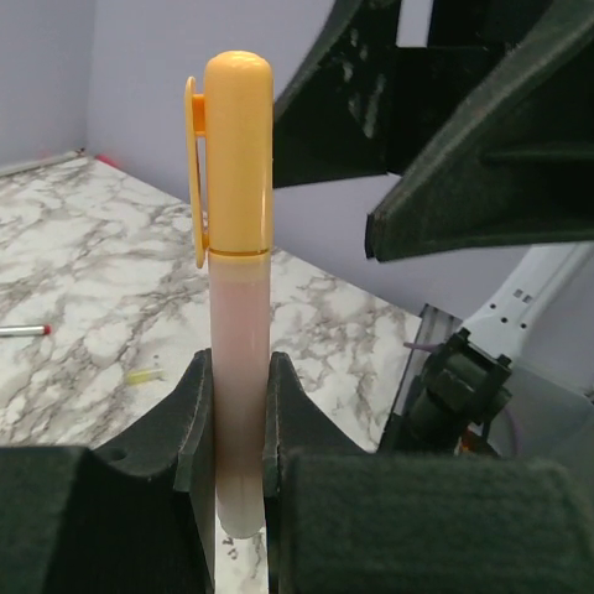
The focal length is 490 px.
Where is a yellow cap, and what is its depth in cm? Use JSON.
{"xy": [233, 114], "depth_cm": 9.4}
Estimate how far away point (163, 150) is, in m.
0.922
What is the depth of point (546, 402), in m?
0.721
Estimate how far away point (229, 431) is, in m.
0.118
